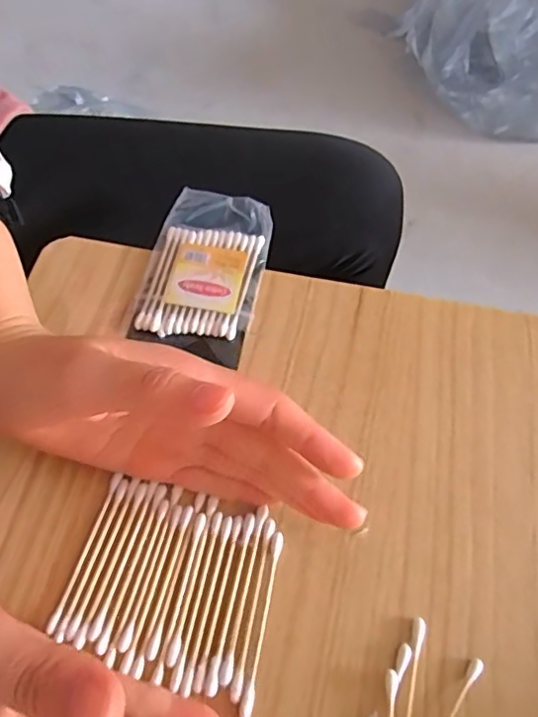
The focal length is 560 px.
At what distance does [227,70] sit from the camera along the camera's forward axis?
1.332 metres

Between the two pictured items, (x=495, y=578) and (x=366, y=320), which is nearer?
(x=495, y=578)

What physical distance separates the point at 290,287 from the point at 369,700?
0.207 metres

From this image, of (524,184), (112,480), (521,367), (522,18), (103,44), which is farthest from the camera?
(103,44)

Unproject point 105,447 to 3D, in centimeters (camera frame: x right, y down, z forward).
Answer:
(-7.2, 3.9, 25.5)

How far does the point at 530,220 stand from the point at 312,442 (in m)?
1.040

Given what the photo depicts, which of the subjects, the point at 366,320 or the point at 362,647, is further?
the point at 366,320

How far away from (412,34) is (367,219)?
97.9cm

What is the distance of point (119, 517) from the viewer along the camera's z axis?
261 mm

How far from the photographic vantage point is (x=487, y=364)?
306 millimetres

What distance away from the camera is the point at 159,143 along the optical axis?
0.425m

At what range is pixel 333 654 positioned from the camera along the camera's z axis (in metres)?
0.238

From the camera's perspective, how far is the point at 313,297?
1.064 ft

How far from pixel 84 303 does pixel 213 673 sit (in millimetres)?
197

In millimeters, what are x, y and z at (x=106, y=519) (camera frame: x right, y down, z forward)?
(-73, 73, 261)

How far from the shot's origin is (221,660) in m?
0.234

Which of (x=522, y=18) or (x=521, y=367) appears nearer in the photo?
(x=521, y=367)

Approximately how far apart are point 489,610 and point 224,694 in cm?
11.9

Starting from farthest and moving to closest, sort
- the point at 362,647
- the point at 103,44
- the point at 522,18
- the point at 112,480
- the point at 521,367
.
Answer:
1. the point at 103,44
2. the point at 522,18
3. the point at 521,367
4. the point at 112,480
5. the point at 362,647

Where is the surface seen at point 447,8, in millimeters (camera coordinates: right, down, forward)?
(377, -738, 1155)

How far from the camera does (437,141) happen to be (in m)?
1.182

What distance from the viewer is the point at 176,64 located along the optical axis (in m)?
1.300

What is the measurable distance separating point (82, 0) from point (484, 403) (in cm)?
139.2
